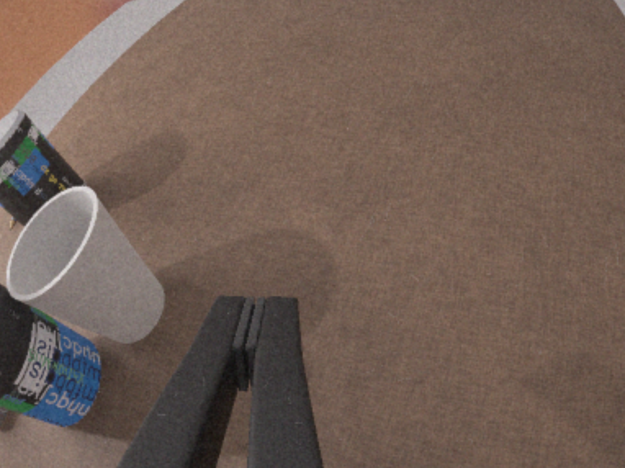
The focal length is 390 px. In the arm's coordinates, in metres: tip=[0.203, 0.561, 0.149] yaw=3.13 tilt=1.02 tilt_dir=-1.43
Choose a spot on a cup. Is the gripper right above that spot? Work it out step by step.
Cup: at (95, 274)
Spot straight below the gripper: (319, 387)
Offset right in the picture ≈ -0.100 m
Offset up in the picture ≈ 0.040 m
Picture right, in the arm's axes = (cos(yaw), sin(yaw)) = (cos(3.13), sin(3.13)) = (-1.000, 0.012)
Picture up, in the arm's axes = (-sin(yaw), cos(yaw)) = (-0.012, -1.000)
Move = offset right × picture right + offset up × picture up = -0.100 × (-1.000, 0.012) + 0.040 × (-0.012, -1.000) = (0.100, -0.041) m
New position = tip + move = (0.203, 0.561) + (0.100, -0.041) = (0.303, 0.520) m
Distance to move = √(0.100² + (-0.041)²) = 0.108 m
Lined up (within 0.02 m)? 0.108 ≥ 0.02, so no
